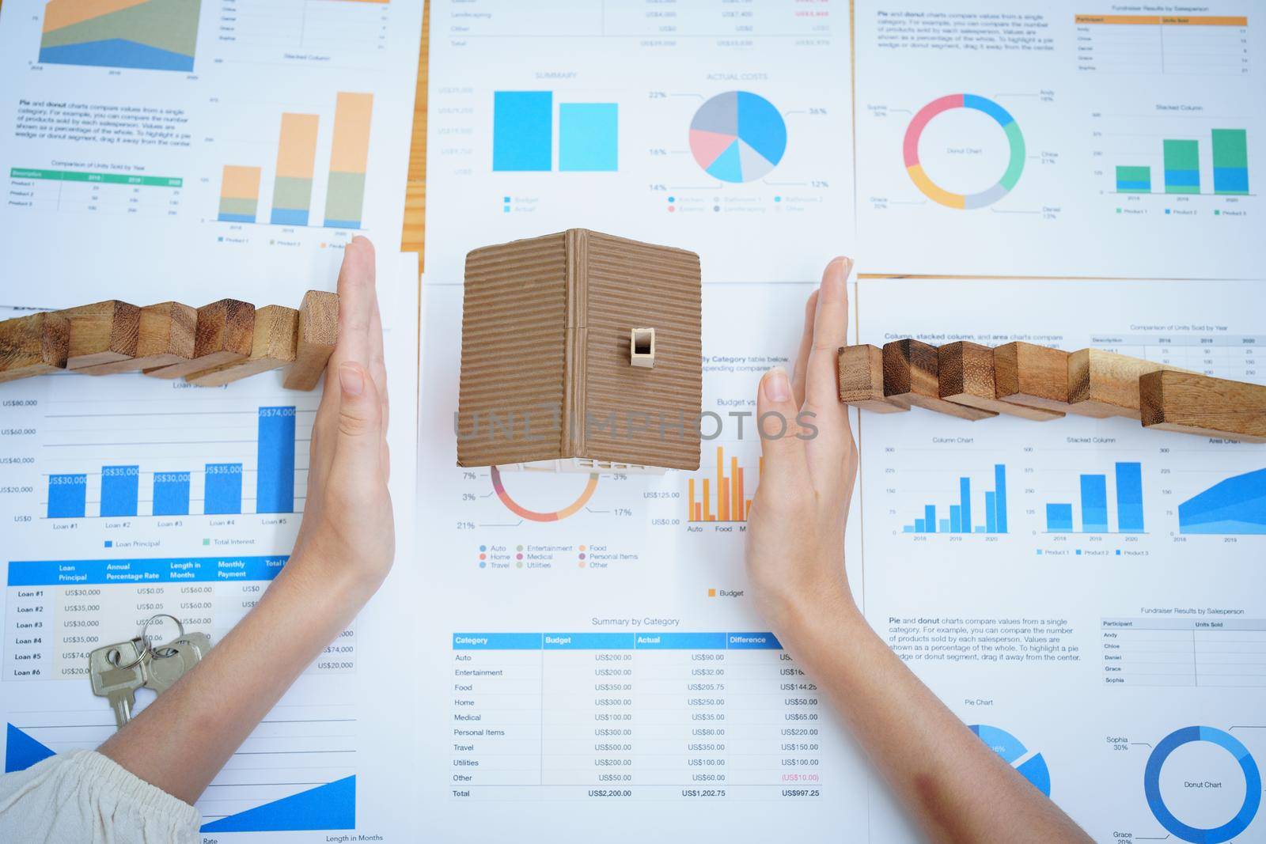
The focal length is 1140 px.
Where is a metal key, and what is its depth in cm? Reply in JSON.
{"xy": [118, 676], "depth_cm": 55.1}
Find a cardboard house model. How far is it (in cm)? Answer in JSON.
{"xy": [581, 356], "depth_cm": 48.5}
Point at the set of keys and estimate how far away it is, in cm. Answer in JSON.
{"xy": [143, 666], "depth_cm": 55.2}
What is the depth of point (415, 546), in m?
0.568
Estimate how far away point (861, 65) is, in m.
0.607
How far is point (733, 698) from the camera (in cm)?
55.9
